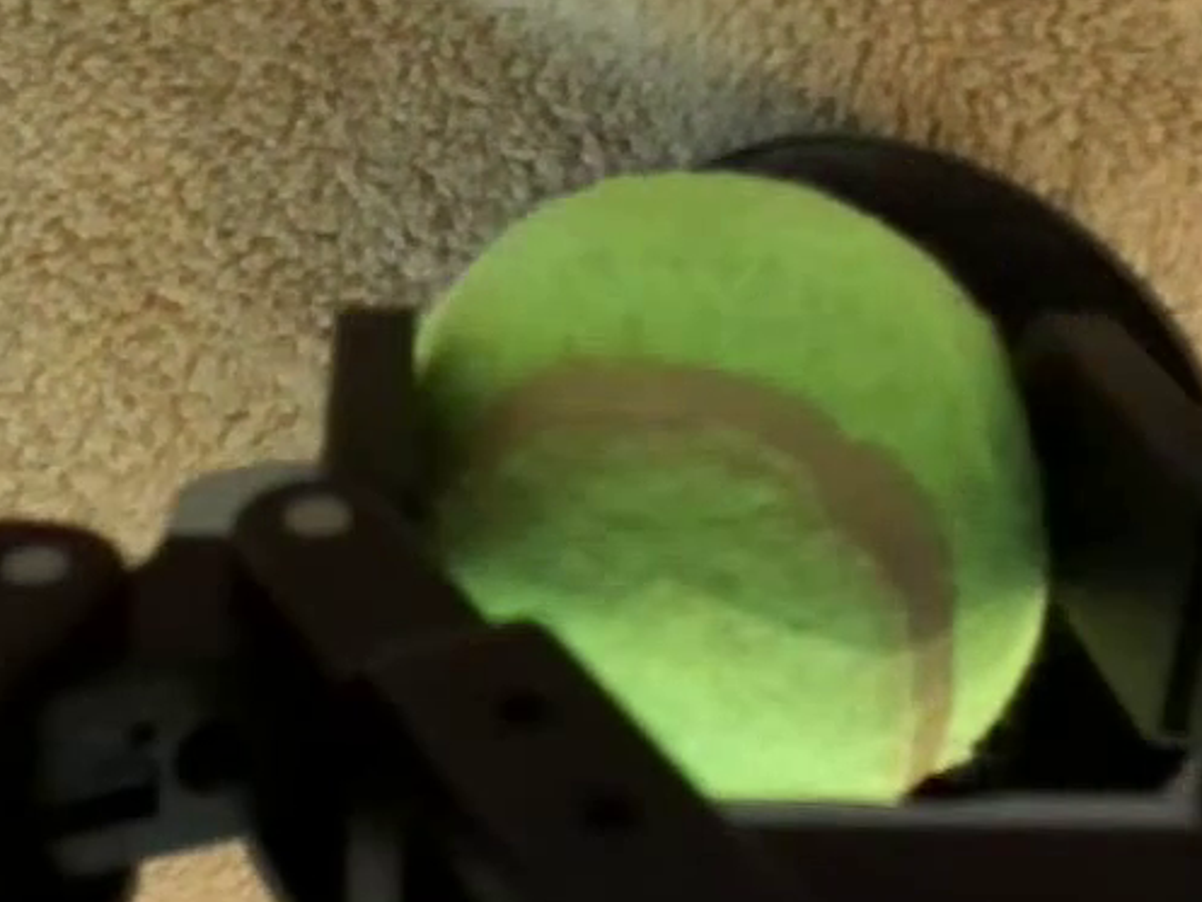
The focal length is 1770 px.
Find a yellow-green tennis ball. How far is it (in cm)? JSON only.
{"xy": [712, 366], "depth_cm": 14.7}
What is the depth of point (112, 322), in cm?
23.7
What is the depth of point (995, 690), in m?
0.151
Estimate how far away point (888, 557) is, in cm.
14.3
